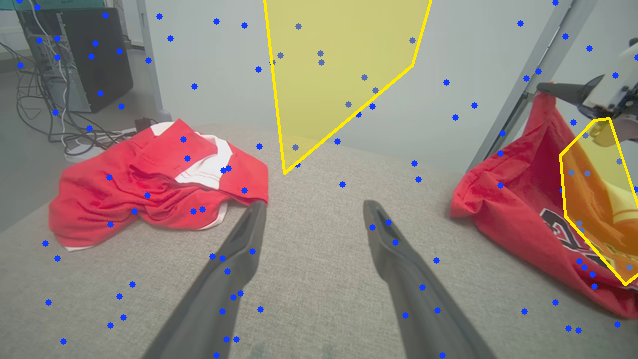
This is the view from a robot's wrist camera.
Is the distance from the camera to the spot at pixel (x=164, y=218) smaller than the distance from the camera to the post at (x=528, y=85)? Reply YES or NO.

YES

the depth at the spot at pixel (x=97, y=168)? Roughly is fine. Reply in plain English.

Maybe 9 inches.

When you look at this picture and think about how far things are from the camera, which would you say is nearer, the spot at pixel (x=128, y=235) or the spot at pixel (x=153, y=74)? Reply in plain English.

The closer one is the spot at pixel (x=128, y=235).

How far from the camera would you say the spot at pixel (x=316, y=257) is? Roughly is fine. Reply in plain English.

About 9 inches from the camera.

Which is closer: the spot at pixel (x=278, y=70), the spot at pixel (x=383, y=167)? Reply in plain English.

The spot at pixel (x=383, y=167) sits closer.

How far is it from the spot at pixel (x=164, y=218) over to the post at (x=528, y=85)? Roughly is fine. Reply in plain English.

~30 inches

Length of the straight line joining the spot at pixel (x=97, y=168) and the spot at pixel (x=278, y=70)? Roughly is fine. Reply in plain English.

approx 20 inches

